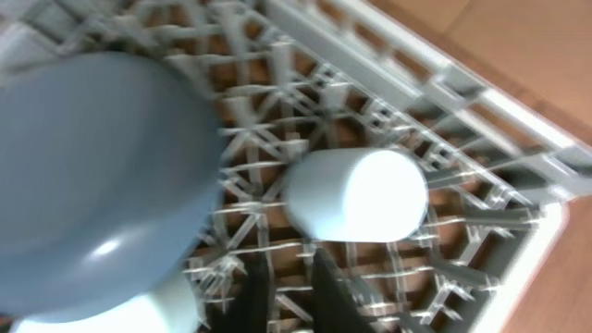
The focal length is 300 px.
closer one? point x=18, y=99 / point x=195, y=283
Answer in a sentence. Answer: From the camera's viewpoint, the closer of point x=18, y=99 and point x=195, y=283 is point x=18, y=99.
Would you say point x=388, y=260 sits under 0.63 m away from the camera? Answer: Yes.
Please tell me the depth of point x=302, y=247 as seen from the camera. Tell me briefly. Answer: The distance from the camera to point x=302, y=247 is 0.280 m.
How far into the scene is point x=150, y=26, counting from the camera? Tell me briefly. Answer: The camera is separated from point x=150, y=26 by 0.309 m.
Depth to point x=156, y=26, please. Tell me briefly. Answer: The depth of point x=156, y=26 is 0.306 m.
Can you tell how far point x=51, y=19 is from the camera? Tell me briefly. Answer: The photo places point x=51, y=19 at a depth of 0.285 m.
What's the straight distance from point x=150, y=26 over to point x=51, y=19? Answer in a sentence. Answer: The real-world distance between point x=150, y=26 and point x=51, y=19 is approximately 0.087 m.
